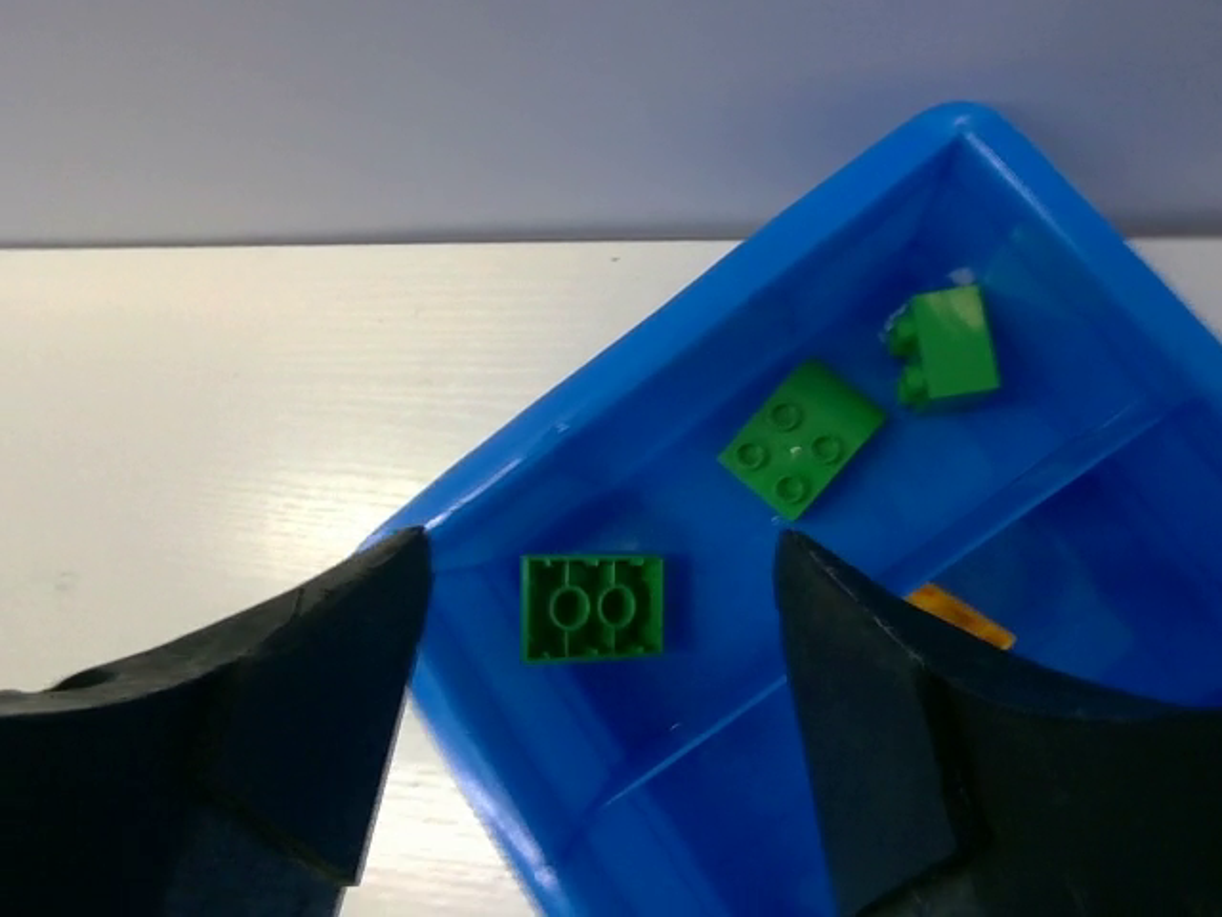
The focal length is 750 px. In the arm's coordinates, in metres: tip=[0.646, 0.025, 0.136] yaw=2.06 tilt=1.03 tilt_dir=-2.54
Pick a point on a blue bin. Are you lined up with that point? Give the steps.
Blue bin: at (575, 402)
Going straight down, the gripper lands at: (678, 555)
Gap right in the image ≈ -0.014 m
Gap up in the image ≈ 0.037 m
Image right, in the arm's axes = (cos(yaw), sin(yaw)) = (cos(2.06), sin(2.06)) = (-0.470, 0.883)
Image up, in the arm's axes = (-sin(yaw), cos(yaw)) = (-0.883, -0.470)
Move = gap right × image right + gap up × image up = -0.014 × (-0.470, 0.883) + 0.037 × (-0.883, -0.470) = (-0.026, -0.030) m
Goal = tip + move = (0.646, 0.025) + (-0.026, -0.030) = (0.620, -0.005) m
Length of the move = √((-0.026)² + (-0.030)²) = 0.040 m
Lined up (within 0.02 m)? 0.040 ≥ 0.02, so no
